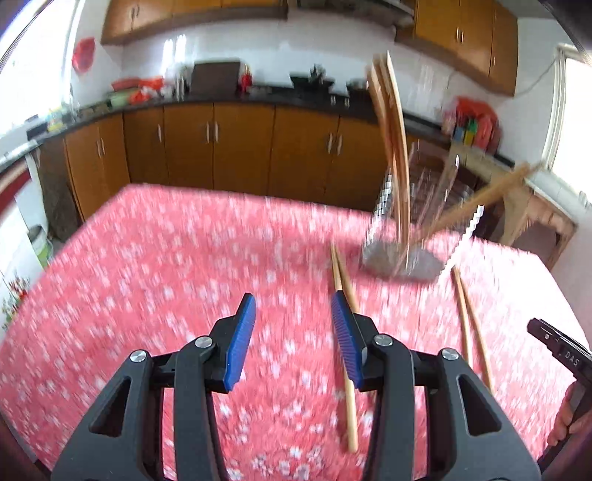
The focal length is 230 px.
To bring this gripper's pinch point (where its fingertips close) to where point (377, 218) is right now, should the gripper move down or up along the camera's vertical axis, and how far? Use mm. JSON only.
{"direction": "up", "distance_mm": 63}

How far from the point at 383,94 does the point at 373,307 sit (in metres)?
0.23

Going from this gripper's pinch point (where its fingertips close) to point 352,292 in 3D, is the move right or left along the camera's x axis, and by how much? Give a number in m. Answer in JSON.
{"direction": "right", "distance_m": 0.068}

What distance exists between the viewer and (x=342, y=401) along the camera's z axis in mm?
158

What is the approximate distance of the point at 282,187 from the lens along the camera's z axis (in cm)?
147.7

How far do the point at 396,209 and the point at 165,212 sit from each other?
1.146ft

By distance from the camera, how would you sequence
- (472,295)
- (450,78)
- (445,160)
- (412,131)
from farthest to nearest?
(450,78) → (412,131) → (472,295) → (445,160)

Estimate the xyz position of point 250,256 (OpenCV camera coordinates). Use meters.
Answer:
(-0.058, 0.021, 0.291)

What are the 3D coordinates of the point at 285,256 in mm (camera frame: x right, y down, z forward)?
(-14, 21, 300)

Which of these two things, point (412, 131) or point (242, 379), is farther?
point (412, 131)

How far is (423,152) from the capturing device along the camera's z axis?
0.828 feet

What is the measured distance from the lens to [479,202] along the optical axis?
0.23 meters

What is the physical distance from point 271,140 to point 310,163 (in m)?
0.28

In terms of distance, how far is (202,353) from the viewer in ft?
0.22

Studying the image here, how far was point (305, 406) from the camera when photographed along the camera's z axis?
0.499 ft

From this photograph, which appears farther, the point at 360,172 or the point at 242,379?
the point at 360,172

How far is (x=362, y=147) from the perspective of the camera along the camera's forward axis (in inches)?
50.38

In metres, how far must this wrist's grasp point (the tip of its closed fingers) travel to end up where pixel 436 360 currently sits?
0.09

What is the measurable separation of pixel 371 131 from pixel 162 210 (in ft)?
4.14

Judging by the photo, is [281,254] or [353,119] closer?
[281,254]

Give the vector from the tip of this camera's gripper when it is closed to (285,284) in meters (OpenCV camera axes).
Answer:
(-0.011, 0.016, 0.131)

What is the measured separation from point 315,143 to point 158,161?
1.10m

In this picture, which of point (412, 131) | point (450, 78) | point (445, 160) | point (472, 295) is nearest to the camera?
point (445, 160)

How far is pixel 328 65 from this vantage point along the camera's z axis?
1397 mm

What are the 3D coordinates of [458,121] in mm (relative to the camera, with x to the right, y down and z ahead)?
(1442, -1050, 1427)

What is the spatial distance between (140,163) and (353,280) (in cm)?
175.4

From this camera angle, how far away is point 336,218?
1.289 ft
